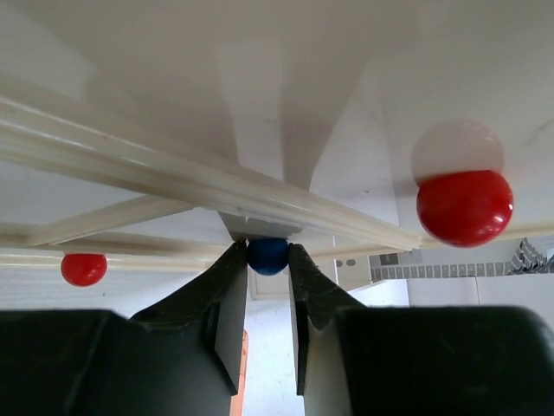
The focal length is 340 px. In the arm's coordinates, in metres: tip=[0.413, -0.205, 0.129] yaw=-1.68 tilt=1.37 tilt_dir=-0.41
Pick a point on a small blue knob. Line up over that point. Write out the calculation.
Small blue knob: at (267, 254)
Where the gripper would land: (266, 249)
Error right in the image ≈ -0.008 m
Error up in the image ≈ -0.004 m
Image right, in the arm's axes = (cos(yaw), sin(yaw)) = (cos(-1.68), sin(-1.68)) = (-0.109, -0.994)
Image up, in the arm's axes = (-sin(yaw), cos(yaw)) = (0.994, -0.109)
Move = error right * image right + error up * image up = -0.008 * (-0.109, -0.994) + (-0.004) * (0.994, -0.109) = (-0.003, 0.008) m
Goal = tip + move = (0.413, -0.205) + (-0.003, 0.008) = (0.410, -0.197) m
Length of the move = sqrt((-0.003)^2 + 0.008^2) = 0.009 m
Lined up before moving (within 0.02 m)? 0.009 < 0.02, so yes
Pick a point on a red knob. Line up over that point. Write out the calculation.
Red knob: at (464, 206)
Where the gripper would land: (266, 249)
Error right in the image ≈ -0.039 m (as if seen from straight overhead; perspective puts the point's pixel right of the landing spot)
Error up in the image ≈ -0.008 m (as if seen from straight overhead; perspective puts the point's pixel above the landing spot)
Image right, in the arm's axes = (cos(yaw), sin(yaw)) = (cos(-1.68), sin(-1.68)) = (-0.109, -0.994)
Image up, in the arm's axes = (-sin(yaw), cos(yaw)) = (0.994, -0.109)
Move = error right * image right + error up * image up = -0.039 * (-0.109, -0.994) + (-0.008) * (0.994, -0.109) = (-0.004, 0.040) m
Goal = tip + move = (0.413, -0.205) + (-0.004, 0.040) = (0.409, -0.165) m
Length of the move = sqrt((-0.004)^2 + 0.040^2) = 0.040 m
Lined up before moving (within 0.02 m)? 0.040 >= 0.02, so no
